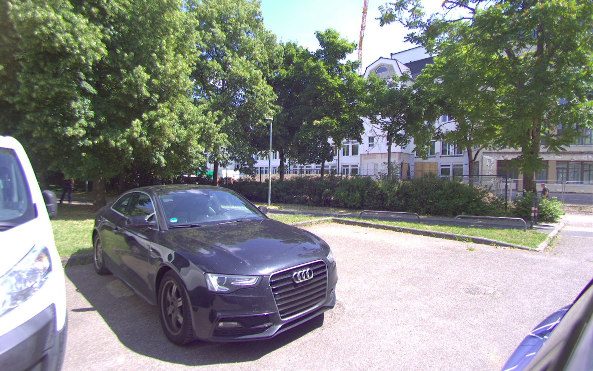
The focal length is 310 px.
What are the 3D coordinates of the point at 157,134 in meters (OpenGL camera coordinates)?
(-4.50, 1.51, -10.21)

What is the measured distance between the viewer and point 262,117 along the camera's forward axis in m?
17.1

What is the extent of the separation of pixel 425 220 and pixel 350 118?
7235 millimetres

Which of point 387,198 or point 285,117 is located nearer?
point 387,198

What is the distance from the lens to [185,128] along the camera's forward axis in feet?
40.2

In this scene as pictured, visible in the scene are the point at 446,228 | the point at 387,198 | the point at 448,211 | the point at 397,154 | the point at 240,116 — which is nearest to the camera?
the point at 446,228

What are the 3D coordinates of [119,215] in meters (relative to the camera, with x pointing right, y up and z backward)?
(-2.45, -0.45, -4.33)

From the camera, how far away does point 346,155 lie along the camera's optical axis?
57003 millimetres

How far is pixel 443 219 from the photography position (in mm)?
12151

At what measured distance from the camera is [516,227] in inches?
401

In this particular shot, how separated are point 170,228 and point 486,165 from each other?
40.3 metres

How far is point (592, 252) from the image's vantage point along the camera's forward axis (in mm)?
6632

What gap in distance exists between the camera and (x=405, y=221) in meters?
10.1

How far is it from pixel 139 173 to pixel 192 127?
13109mm

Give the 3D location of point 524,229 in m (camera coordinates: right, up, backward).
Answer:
(7.22, -1.42, -9.56)

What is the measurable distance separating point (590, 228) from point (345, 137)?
10328mm

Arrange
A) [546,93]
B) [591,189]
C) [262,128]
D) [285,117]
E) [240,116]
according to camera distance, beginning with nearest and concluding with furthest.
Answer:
1. [546,93]
2. [285,117]
3. [262,128]
4. [240,116]
5. [591,189]

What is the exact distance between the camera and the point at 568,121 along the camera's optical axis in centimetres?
1037

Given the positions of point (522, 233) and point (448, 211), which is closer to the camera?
point (522, 233)

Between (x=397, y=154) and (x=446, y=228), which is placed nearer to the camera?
(x=446, y=228)

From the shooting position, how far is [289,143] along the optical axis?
19845 mm

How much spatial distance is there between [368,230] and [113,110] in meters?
8.85

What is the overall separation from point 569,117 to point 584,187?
3297cm
